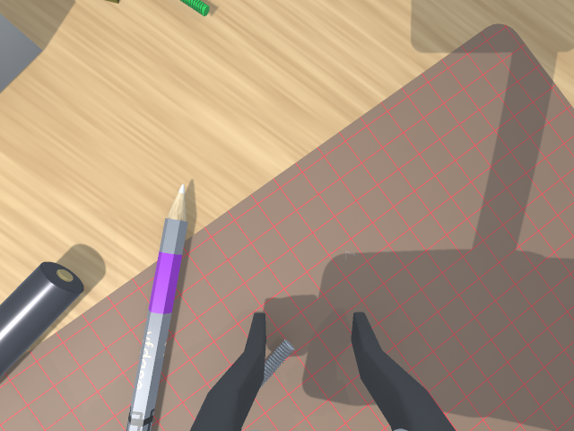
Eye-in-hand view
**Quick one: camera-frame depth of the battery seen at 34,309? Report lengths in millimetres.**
~124 mm

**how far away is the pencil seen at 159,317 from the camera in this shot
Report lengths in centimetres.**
~13.6 cm

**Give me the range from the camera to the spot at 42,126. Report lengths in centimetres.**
~14.7 cm

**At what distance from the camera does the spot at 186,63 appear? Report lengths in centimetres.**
~15.4 cm

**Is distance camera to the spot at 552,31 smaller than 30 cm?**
yes

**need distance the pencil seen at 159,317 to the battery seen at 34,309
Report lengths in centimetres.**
~4.3 cm

